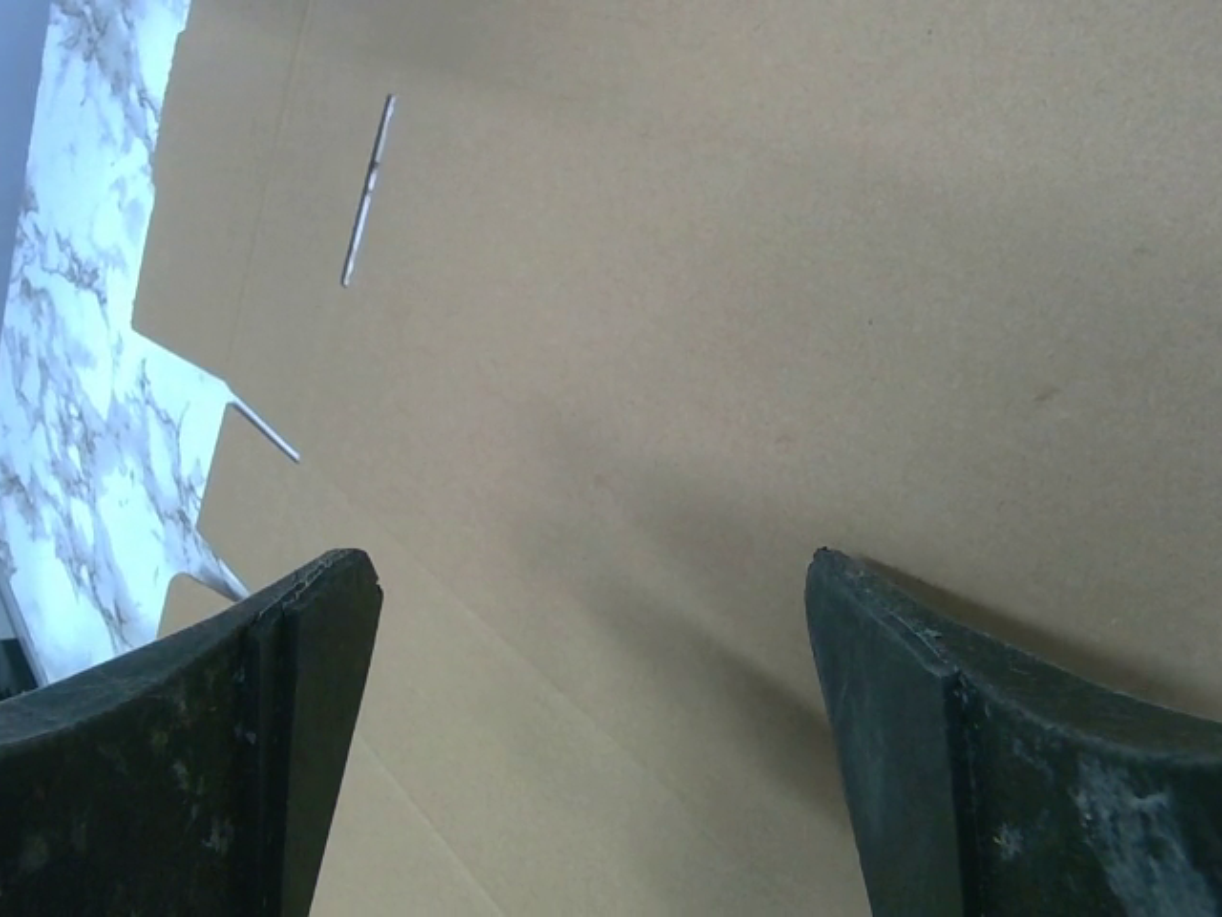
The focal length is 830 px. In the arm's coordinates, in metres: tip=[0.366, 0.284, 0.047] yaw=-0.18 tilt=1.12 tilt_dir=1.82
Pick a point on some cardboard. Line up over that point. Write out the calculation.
Cardboard: pixel (925, 285)
Going straight down, the gripper lands at: (697, 562)
Gap right in the picture ≈ 0.051 m
Gap up in the picture ≈ 0.049 m
Picture right, in the arm's axes = (cos(yaw), sin(yaw)) = (cos(-0.18), sin(-0.18)) = (0.984, -0.179)
Picture up, in the arm's axes = (-sin(yaw), cos(yaw)) = (0.179, 0.984)
Move = gap right × picture right + gap up × picture up = 0.051 × (0.984, -0.179) + 0.049 × (0.179, 0.984) = (0.059, 0.039) m
Target = tip + move = (0.366, 0.284) + (0.059, 0.039) = (0.425, 0.323) m
Length of the move = √(0.059² + 0.039²) = 0.071 m
Lined up already (within 0.02 m)? 0.071 ≥ 0.02, so no
